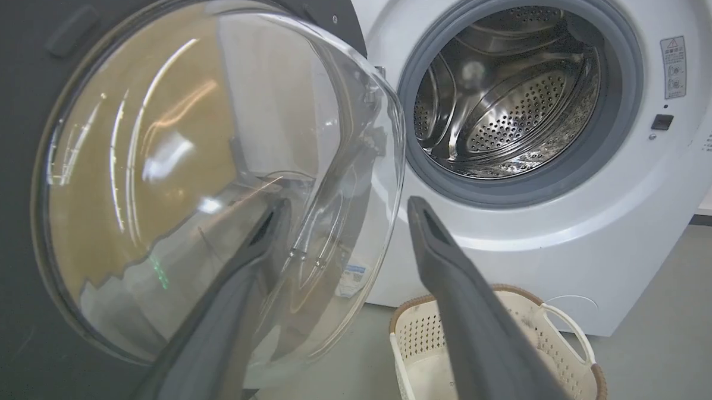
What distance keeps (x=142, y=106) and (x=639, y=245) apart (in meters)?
0.70

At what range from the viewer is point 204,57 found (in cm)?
18.5

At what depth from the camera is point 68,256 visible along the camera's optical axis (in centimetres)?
15.9

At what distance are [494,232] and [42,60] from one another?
0.59 m

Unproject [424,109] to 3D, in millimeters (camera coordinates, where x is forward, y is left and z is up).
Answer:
(823, -196, 260)

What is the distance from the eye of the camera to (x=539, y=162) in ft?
1.70

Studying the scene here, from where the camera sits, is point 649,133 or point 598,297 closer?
point 649,133

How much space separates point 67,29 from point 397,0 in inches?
14.75

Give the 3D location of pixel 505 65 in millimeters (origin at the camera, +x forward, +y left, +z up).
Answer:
(721, -382, 343)

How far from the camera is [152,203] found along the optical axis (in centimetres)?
17.7

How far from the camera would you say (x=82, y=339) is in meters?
0.17

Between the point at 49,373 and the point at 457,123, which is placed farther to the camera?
the point at 457,123

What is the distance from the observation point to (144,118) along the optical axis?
16.9 cm

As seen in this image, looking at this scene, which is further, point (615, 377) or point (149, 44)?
point (615, 377)

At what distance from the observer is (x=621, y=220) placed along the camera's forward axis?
0.46 meters

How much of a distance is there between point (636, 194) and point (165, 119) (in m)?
0.63

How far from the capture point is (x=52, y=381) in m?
0.16

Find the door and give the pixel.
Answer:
[13, 160]
